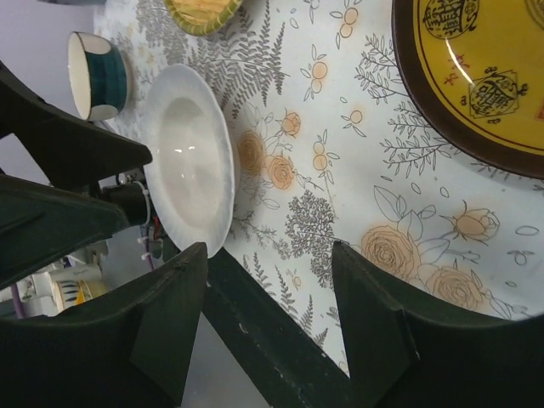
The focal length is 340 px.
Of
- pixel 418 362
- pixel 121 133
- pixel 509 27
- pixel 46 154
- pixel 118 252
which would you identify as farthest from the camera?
pixel 118 252

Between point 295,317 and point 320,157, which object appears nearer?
point 320,157

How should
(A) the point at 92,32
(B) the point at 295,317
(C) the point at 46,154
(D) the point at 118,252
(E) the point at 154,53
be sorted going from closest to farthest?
(C) the point at 46,154 < (B) the point at 295,317 < (E) the point at 154,53 < (A) the point at 92,32 < (D) the point at 118,252

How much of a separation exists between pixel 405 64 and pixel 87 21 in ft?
2.04

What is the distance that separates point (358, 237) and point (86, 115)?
417 mm

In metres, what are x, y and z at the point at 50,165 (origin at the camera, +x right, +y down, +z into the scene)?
(-0.154, -0.030, 0.230)

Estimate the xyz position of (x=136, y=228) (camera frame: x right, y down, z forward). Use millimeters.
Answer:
(-235, 35, 576)

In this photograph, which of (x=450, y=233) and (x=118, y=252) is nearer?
(x=450, y=233)

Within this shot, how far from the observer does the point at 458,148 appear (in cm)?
14.9

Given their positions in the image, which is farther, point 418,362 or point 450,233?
point 450,233

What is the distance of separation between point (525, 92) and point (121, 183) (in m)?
0.51

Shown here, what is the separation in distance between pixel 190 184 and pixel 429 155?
25.8cm

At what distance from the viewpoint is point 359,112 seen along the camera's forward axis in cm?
20.4

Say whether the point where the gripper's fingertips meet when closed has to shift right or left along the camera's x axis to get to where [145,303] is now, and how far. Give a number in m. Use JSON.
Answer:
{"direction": "left", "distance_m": 0.029}

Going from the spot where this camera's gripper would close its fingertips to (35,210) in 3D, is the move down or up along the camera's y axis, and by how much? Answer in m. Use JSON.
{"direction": "up", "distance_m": 0.018}

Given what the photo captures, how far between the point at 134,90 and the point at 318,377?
430 millimetres

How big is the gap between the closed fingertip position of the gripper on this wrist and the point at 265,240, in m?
0.15

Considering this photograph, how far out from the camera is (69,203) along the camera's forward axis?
0.489 ft

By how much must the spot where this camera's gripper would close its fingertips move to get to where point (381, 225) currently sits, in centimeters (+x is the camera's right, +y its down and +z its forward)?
(6.9, -0.8, 5.7)

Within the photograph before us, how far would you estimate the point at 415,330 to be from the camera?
63 mm

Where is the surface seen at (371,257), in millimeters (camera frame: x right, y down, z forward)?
(64, 32, 216)

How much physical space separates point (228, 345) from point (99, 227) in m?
0.28

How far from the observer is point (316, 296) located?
0.858 feet

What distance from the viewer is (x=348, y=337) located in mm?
116

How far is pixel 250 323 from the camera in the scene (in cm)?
34.5

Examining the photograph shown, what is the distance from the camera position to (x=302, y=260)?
0.876ft

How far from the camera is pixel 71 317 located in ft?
0.22
